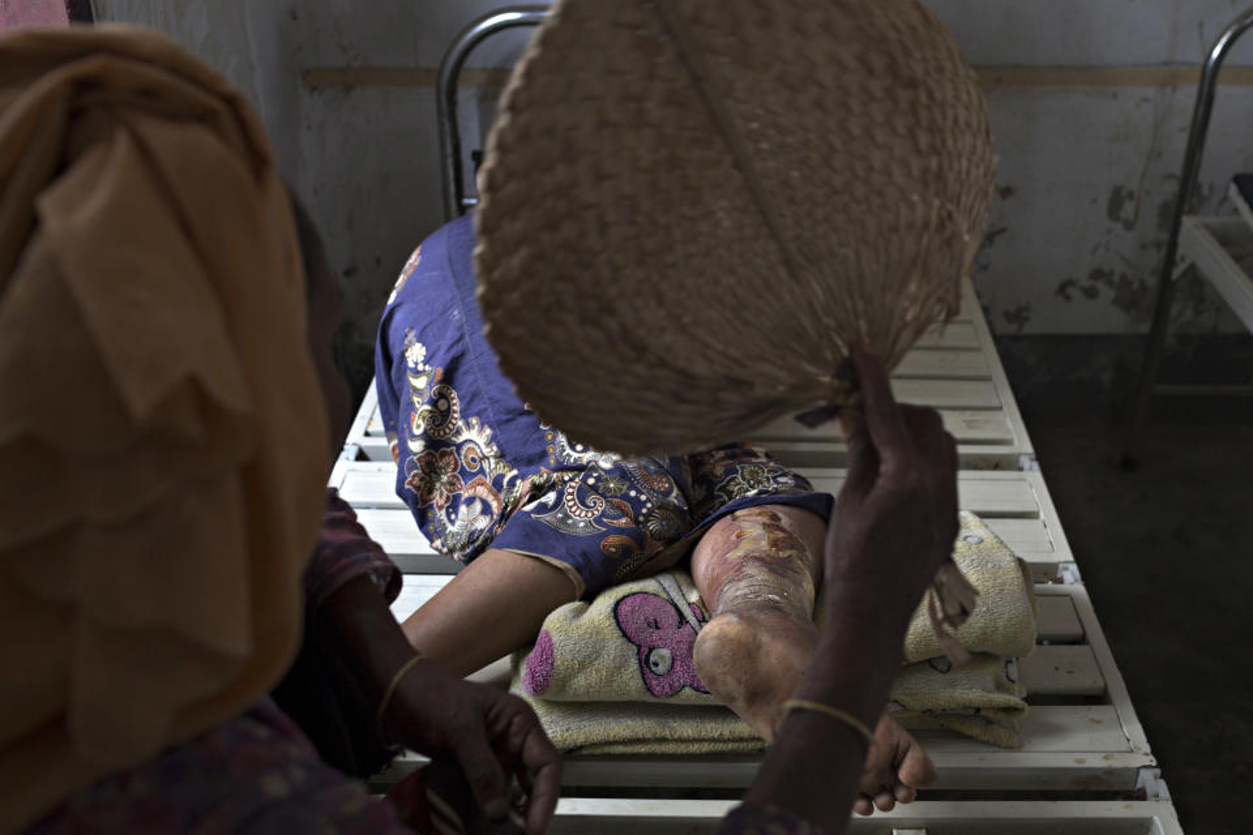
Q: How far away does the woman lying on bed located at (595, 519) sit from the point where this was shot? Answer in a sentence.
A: The woman lying on bed located at (595, 519) sits 1701 mm from the camera.
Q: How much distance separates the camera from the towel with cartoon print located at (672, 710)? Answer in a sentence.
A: The depth of the towel with cartoon print located at (672, 710) is 1606 mm.
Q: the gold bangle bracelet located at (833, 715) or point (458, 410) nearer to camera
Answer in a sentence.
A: Between the gold bangle bracelet located at (833, 715) and point (458, 410), the one that comes first in depth is the gold bangle bracelet located at (833, 715).
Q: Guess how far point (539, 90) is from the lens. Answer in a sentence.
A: The depth of point (539, 90) is 1070 mm.
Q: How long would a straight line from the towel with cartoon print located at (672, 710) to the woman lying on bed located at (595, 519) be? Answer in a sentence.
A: The distance of the towel with cartoon print located at (672, 710) from the woman lying on bed located at (595, 519) is about 206 mm.
